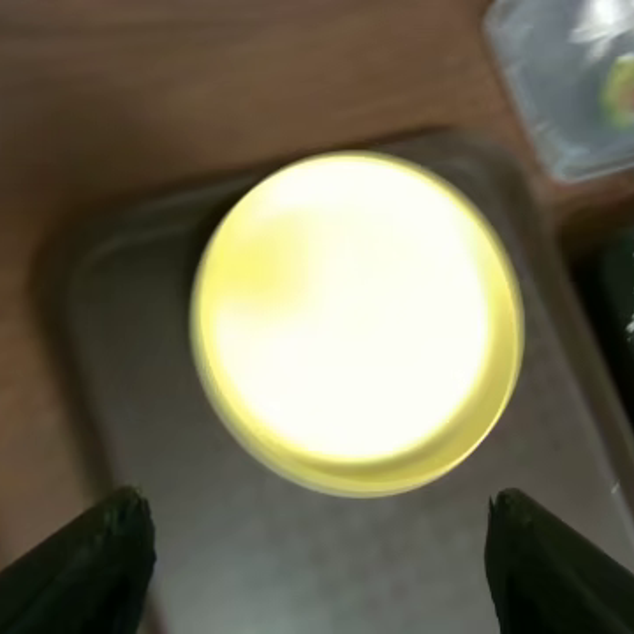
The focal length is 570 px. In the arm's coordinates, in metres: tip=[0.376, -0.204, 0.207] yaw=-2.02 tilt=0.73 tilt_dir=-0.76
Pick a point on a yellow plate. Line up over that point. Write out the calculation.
Yellow plate: at (356, 314)
Going straight down, the gripper lands at: (203, 472)
Gap right in the image ~ 0.084 m
Gap up in the image ~ 0.089 m
Image right, in the arm's axes = (cos(yaw), sin(yaw)) = (cos(-2.02), sin(-2.02)) = (-0.434, -0.901)
Image up, in the arm's axes = (-sin(yaw), cos(yaw)) = (0.901, -0.434)
Move = gap right * image right + gap up * image up = 0.084 * (-0.434, -0.901) + 0.089 * (0.901, -0.434) = (0.044, -0.114) m
Target = tip + move = (0.376, -0.204) + (0.044, -0.114) = (0.420, -0.318) m
Length of the move = sqrt(0.044**2 + (-0.114)**2) = 0.122 m
Already lined up (within 0.02 m)? 0.122 >= 0.02, so no
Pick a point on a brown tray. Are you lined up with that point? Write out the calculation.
Brown tray: at (286, 560)
Going straight down, the gripper lands at: (203, 472)
Gap right in the image ~ 0.045 m
Gap up in the image ~ -0.045 m
Image right, in the arm's axes = (cos(yaw), sin(yaw)) = (cos(-2.02), sin(-2.02)) = (-0.434, -0.901)
Image up, in the arm's axes = (-sin(yaw), cos(yaw)) = (0.901, -0.434)
Move = gap right * image right + gap up * image up = 0.045 * (-0.434, -0.901) + (-0.045) * (0.901, -0.434) = (-0.060, -0.021) m
Target = tip + move = (0.376, -0.204) + (-0.060, -0.021) = (0.316, -0.225) m
Length of the move = sqrt((-0.060)**2 + (-0.021)**2) = 0.064 m
Lined up (within 0.02 m)? 0.064 >= 0.02, so no
